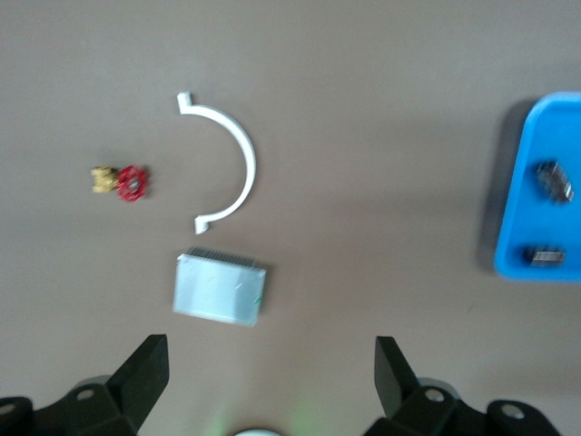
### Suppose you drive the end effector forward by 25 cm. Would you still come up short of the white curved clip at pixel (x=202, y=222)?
Yes.

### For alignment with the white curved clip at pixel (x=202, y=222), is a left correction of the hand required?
Yes.

